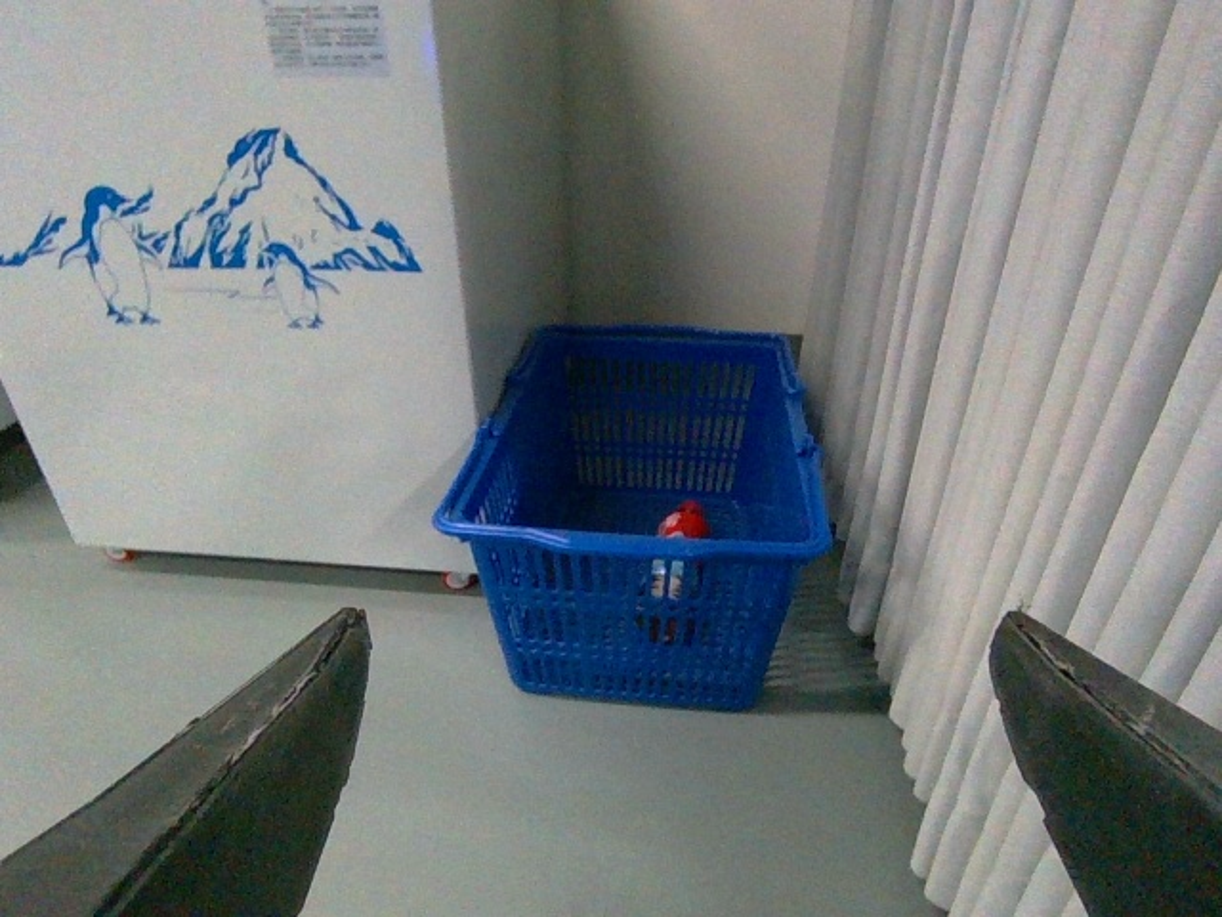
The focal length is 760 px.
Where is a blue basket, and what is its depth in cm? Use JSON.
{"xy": [617, 425], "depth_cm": 102.2}
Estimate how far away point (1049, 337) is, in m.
0.45
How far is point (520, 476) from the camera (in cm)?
82.5
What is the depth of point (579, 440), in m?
1.04
